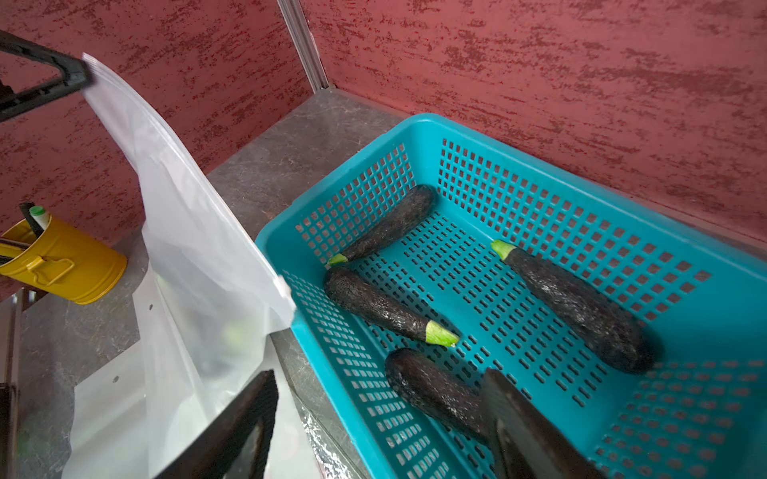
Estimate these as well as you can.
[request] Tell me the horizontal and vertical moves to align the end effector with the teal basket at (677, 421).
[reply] Right by 0.191m, down by 0.089m.
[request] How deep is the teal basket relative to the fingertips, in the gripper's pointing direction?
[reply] About 0.043m.
